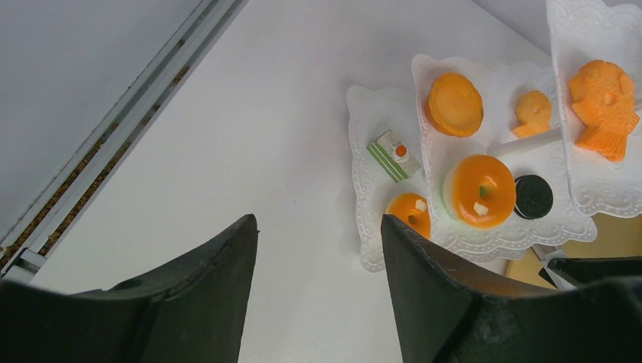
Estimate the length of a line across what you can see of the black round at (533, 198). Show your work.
True size ≈ 4.5 cm
Edges: (533, 219), (535, 175)
Size in pixels = √((535 - 533)² + (219 - 175)²) = 44 px
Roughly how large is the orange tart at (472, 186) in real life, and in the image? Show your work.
True size ≈ 6.8 cm
Edges: (448, 174), (513, 207)
Size in pixels = √((513 - 448)² + (207 - 174)²) = 73 px
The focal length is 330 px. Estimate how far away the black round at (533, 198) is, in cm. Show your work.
Distance from the camera = focal length × true size / size in pixels = 330 × 4.5 / 44 = 33.8 cm
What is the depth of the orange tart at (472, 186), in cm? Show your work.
Distance from the camera = focal length × true size / size in pixels = 330 × 6.8 / 73 = 30.7 cm
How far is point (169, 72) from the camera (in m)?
0.428
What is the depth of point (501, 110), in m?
0.343
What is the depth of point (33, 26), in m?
0.265
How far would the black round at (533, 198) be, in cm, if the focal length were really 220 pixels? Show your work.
Distance from the camera = focal length × true size / size in pixels = 220 × 4.5 / 44 = 22.5 cm
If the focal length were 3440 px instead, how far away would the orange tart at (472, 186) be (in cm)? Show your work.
Distance from the camera = focal length × true size / size in pixels = 3440 × 6.8 / 73 = 320.4 cm
